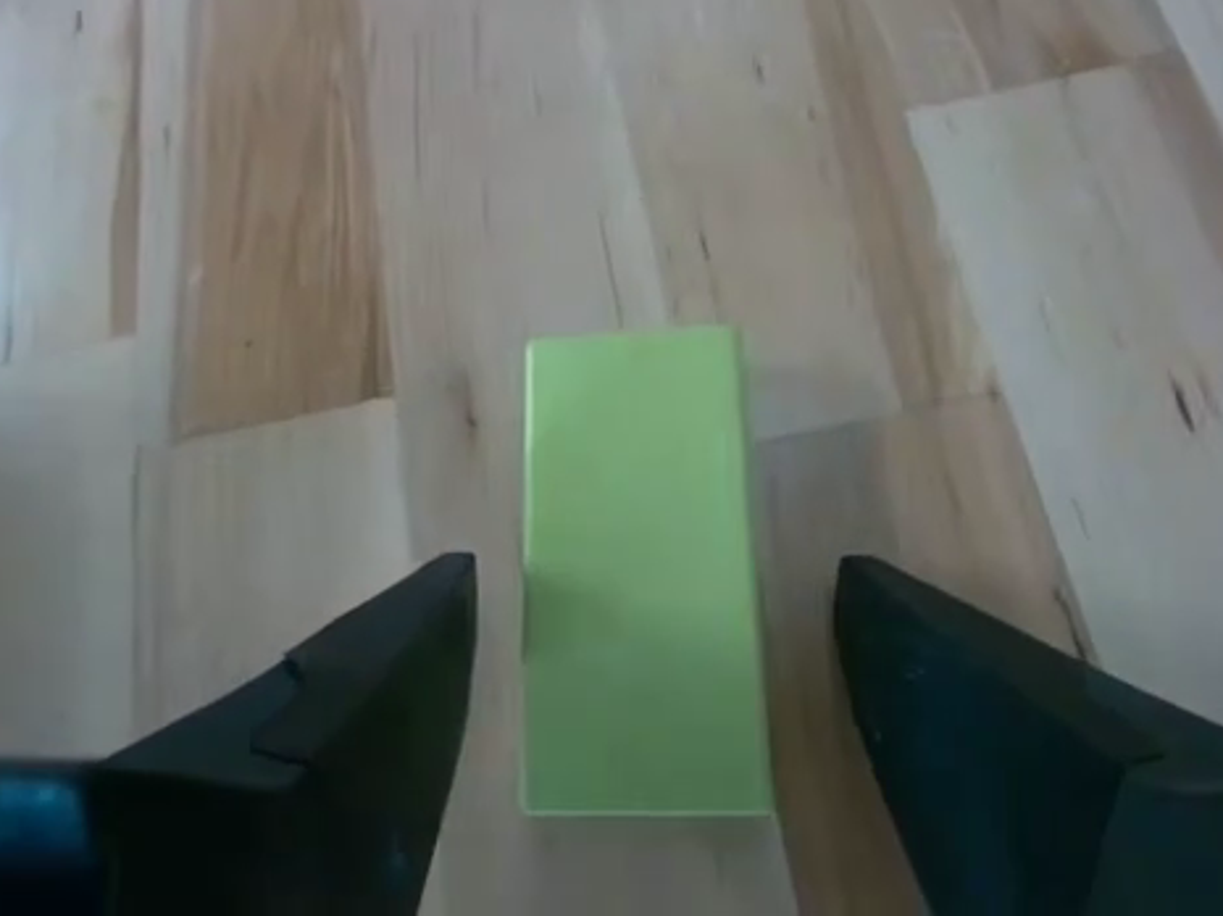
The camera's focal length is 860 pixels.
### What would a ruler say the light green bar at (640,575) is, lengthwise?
roughly 5.9 centimetres

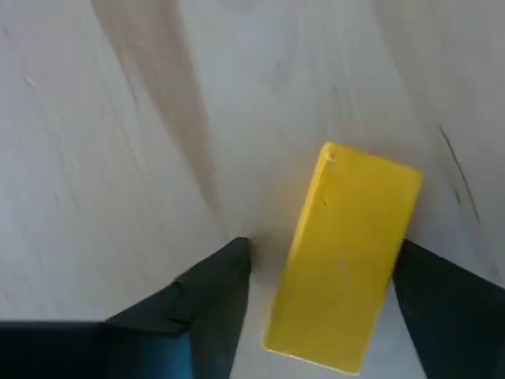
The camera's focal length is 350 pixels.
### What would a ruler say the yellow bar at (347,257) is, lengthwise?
roughly 5.7 centimetres

